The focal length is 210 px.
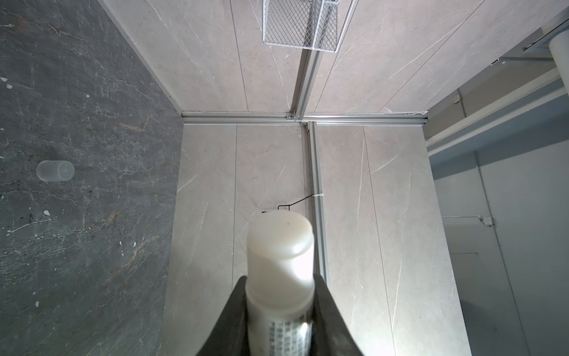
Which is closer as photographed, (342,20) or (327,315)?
(327,315)

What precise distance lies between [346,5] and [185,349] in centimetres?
92.4

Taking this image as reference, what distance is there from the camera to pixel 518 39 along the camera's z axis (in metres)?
0.514

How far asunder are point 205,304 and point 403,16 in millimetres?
879

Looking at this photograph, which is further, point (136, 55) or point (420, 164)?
point (420, 164)

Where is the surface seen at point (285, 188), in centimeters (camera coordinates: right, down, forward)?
(0.4, 3.2, 75.8)

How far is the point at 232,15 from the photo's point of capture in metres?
0.420

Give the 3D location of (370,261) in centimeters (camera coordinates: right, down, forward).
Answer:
(29.0, 26.2, 72.2)

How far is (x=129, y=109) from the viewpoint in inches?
17.01

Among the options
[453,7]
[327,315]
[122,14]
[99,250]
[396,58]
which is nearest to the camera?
[327,315]

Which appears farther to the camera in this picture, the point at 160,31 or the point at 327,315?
the point at 160,31

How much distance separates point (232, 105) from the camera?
0.725 m

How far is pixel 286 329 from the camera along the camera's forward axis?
6.8 centimetres

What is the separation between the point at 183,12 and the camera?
15.97 inches

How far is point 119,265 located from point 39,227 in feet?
0.584

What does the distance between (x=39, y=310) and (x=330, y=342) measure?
0.396 metres

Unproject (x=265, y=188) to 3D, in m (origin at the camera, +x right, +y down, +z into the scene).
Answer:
(-0.071, 0.033, 0.753)

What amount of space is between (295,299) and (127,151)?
495 millimetres

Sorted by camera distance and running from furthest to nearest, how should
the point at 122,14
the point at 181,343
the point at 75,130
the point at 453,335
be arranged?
the point at 453,335
the point at 181,343
the point at 122,14
the point at 75,130

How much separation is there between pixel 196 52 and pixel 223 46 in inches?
2.84

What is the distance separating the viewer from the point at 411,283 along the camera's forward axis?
2.343 ft

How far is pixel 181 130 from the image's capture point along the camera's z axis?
0.699m

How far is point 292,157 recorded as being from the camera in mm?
787
